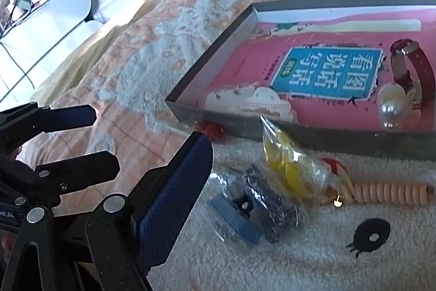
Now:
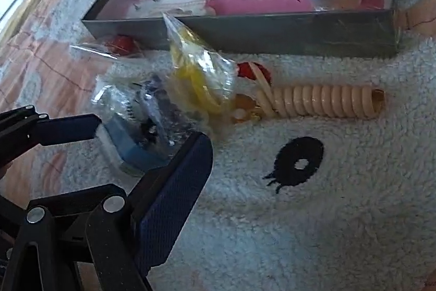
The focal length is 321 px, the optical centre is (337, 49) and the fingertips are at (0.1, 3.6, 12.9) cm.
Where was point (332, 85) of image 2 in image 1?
[398, 183]
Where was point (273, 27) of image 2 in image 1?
[353, 137]
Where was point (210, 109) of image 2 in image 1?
[302, 195]
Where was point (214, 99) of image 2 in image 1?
[306, 188]
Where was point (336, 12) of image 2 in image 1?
[402, 130]
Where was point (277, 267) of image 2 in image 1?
out of view
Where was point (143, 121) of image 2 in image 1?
[237, 198]
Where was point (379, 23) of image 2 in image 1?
[433, 140]
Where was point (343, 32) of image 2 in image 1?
[406, 144]
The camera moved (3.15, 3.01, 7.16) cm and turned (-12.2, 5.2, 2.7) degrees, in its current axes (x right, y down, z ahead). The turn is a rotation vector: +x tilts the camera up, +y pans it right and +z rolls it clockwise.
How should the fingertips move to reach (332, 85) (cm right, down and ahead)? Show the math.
Match in image 1: (398, 183)
Lens distortion: too large to triangulate
Estimated depth: about 17.8 cm
Right of the camera = (x - centre x) * depth / focal length = (332 - 337) * 17.8 / 321 = -0.3 cm
Down from the camera = (y - centre y) * depth / focal length = (85 - 49) * 17.8 / 321 = 2.0 cm
Offset = (right, down, depth) - fingertips = (-0.3, 2.0, 17.8) - (0.1, 3.6, 12.9) = (-0.4, -1.6, 4.9) cm
If I closed now, would that point be between the fingertips? no
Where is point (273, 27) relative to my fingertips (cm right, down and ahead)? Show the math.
Match in image 1: (353, 137)
Lens distortion: small
Corrected for the turn = (353, 137) rotated by (12.2, -5.2, -2.7) degrees = (326, 66)
Disparity in x = 326 - 273 = 53 px
Pixels from centre = 326 - 337 = -11 px
Depth = (focal length * move right - pixels from centre * move ahead) / disparity = (321 * 3.15 - (-11) * 7.16) / 53 = (1011.15 - (-78.76)) / 53 = 1089.91 / 53 = 20.6 cm
Right of the camera = (x - centre x) * depth / focal length = (273 - 337) * 20.6 / 321 = -4.1 cm
Down from the camera = (y - centre y) * depth / focal length = (27 - 49) * 20.6 / 321 = -1.4 cm
Offset = (right, down, depth) - fingertips = (-4.1, -1.4, 20.6) - (0.1, 3.6, 12.9) = (-4.2, -5.0, 7.7) cm
If I closed now, would that point be between the fingertips? no
